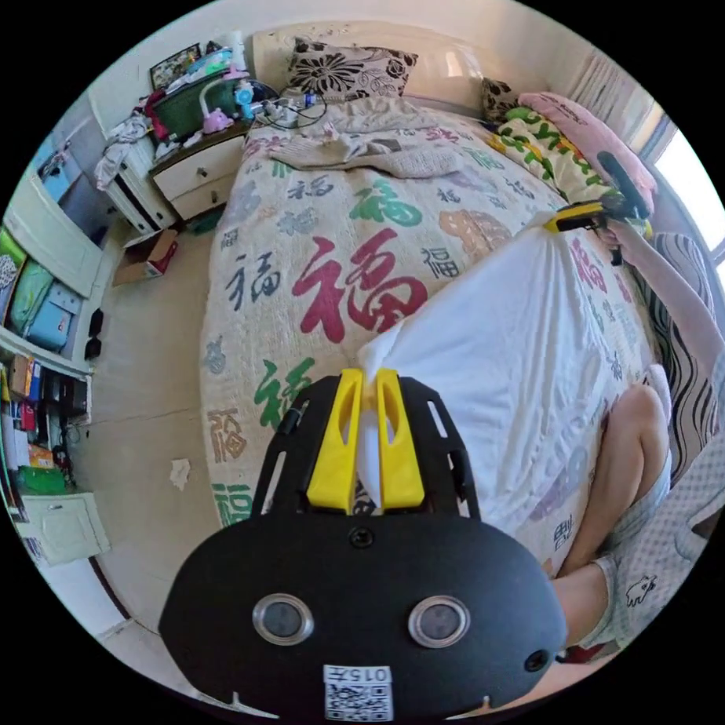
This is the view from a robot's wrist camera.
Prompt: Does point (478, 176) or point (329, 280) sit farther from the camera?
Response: Point (478, 176).

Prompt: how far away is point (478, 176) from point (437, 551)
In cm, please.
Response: Approx. 86.5 centimeters.

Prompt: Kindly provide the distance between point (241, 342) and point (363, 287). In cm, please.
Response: Approx. 22.4 centimeters.

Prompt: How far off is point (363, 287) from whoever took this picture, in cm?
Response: Approx. 35.5 centimeters.

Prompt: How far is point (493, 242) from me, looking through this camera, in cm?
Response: Approx. 40.3 centimeters.

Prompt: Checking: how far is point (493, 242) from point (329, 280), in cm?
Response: Approx. 38.0 centimeters.

